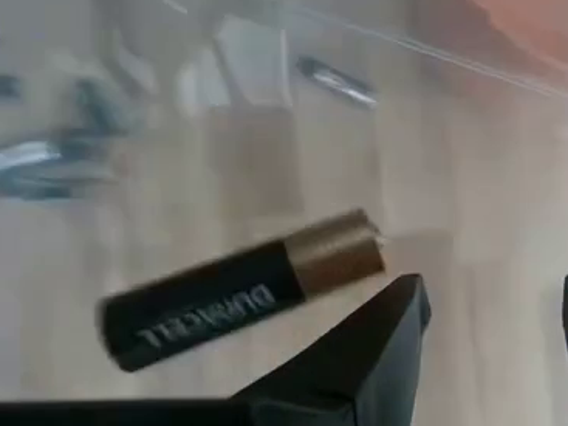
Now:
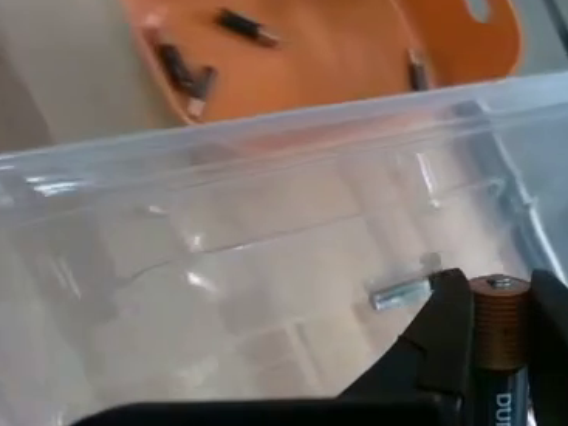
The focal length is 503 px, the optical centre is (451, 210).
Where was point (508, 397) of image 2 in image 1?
moved
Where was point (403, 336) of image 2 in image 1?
on the gripper
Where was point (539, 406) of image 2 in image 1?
on the gripper
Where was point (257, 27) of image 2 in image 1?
out of view
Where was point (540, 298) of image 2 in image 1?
on the gripper
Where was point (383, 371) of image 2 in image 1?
on the gripper
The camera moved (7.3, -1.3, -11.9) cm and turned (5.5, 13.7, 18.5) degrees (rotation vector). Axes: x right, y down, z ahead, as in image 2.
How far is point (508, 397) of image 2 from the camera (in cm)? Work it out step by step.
In image 1: it moved, so can't triangulate
Depth by eye: about 8.9 cm
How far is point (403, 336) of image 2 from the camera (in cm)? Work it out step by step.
In image 1: it moves with the camera, so can't triangulate
Depth by eye: about 7.5 cm
